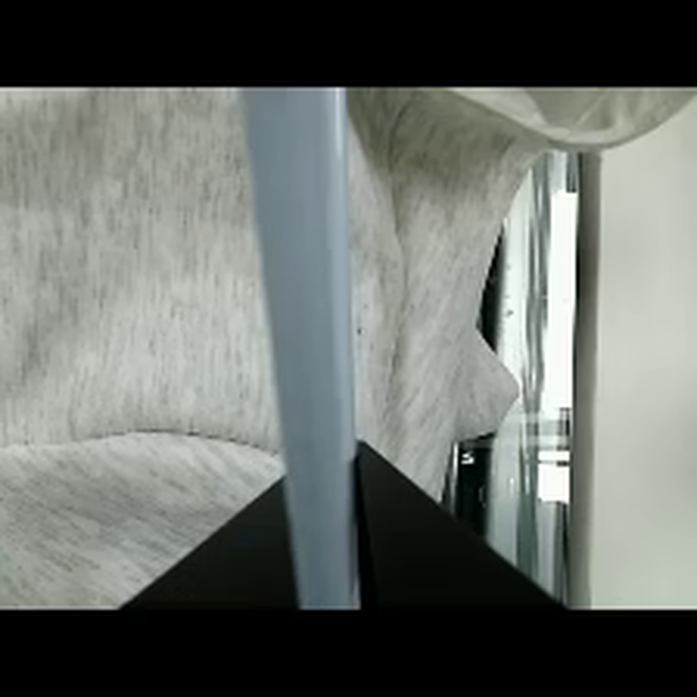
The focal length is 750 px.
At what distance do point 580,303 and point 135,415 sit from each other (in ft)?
0.698

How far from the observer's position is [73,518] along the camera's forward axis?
0.204 m

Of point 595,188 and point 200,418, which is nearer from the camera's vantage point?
point 200,418

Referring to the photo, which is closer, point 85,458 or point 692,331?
point 85,458

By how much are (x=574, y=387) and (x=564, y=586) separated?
0.278 ft

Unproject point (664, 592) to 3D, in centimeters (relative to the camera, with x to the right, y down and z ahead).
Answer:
(14.6, 10.0, 32.1)

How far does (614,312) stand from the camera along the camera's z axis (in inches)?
13.32

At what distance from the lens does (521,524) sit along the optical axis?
31.2 cm

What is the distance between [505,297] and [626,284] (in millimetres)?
61

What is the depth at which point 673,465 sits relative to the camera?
33.2 cm

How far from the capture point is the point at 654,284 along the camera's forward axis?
13.60 inches

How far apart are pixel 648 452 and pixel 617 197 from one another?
0.389ft

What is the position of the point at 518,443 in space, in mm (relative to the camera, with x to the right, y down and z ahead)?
(82, 35, 318)

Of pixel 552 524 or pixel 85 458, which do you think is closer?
pixel 85 458

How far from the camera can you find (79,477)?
204mm

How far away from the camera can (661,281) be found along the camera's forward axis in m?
0.346

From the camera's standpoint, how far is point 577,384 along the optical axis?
0.328 meters

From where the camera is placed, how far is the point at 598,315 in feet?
1.103

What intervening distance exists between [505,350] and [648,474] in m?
0.085

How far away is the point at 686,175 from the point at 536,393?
0.446 ft

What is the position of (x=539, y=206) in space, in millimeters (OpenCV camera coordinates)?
(97, -70, 338)
